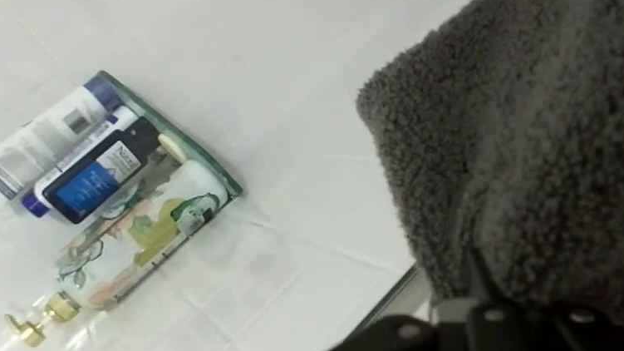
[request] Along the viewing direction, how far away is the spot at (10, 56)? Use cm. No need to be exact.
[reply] 94 centimetres
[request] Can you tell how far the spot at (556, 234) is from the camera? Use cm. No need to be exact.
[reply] 12 centimetres
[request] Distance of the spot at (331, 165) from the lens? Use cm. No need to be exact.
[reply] 89 centimetres
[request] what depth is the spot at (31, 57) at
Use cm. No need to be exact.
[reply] 95 centimetres
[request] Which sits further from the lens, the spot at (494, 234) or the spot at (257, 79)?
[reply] the spot at (257, 79)
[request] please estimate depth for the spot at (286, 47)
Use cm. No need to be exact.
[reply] 107 centimetres
